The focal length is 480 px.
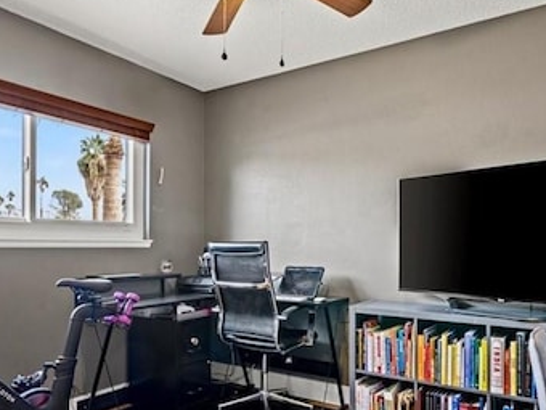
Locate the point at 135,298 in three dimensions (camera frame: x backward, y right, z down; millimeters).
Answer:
(-2350, -700, 474)

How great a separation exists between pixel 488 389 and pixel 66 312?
2.39m

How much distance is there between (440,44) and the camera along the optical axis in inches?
124

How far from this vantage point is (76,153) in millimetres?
3119

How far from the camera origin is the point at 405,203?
300 centimetres

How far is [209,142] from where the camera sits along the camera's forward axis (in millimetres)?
4097

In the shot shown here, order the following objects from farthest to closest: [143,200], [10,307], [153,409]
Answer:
[143,200] > [153,409] > [10,307]

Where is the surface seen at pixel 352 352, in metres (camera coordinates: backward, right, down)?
(-2.84, 0.46, 0.88)

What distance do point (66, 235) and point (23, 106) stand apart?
0.82 metres

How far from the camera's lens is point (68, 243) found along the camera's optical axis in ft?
9.47

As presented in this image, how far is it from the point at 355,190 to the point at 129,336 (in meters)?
1.86

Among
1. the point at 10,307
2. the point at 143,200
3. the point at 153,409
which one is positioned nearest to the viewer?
the point at 10,307

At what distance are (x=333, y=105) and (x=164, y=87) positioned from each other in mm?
1303

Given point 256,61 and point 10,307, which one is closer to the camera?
point 10,307

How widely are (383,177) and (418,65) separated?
2.43 ft

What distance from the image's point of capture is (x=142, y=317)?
9.93 ft

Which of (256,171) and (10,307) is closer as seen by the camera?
(10,307)

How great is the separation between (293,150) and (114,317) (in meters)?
1.93

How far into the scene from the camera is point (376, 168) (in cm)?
331

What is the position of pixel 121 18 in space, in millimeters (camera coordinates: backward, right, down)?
(-2774, -891, -1082)

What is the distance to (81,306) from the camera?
7.05 feet

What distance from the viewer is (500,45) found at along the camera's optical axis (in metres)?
2.96

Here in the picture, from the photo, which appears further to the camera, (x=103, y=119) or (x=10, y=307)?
(x=103, y=119)
